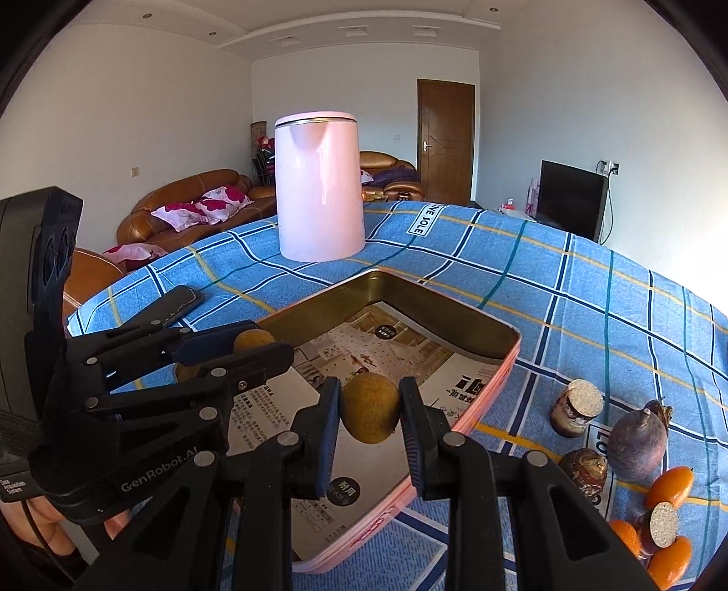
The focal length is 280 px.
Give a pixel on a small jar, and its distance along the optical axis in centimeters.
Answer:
(576,407), 13.7 centimeters

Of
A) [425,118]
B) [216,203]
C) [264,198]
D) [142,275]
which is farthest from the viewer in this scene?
[425,118]

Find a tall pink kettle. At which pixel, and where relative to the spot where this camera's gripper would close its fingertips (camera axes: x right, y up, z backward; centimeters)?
[318, 186], offset (-6.6, 20.4, -21.1)

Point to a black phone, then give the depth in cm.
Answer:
(177, 304), 28.5 cm

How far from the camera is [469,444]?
2.83 inches

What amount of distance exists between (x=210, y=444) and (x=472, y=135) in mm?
4603

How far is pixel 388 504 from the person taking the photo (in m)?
0.093

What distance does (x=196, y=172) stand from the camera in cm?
264.4

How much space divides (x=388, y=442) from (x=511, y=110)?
3438 millimetres

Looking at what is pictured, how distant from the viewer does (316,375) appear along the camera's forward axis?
206 mm

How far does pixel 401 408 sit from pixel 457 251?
32.9 centimetres

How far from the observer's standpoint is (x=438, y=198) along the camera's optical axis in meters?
4.005

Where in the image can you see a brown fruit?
[585, 467]

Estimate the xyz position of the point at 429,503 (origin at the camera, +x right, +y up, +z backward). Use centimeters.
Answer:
(3.4, -10.3, -12.4)

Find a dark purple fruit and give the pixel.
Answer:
(636, 446)

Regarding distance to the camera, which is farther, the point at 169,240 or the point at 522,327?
the point at 169,240

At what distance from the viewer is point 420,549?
0.331 ft

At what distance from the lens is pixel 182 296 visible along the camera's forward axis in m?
0.300

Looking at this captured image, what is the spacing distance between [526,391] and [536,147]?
267.2 cm

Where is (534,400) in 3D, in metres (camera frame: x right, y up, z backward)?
(0.126, -0.066, -0.177)

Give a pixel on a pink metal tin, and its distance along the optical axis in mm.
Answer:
[512,360], 161 mm

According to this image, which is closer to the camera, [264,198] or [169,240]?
[169,240]

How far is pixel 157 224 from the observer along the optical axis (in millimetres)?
1695
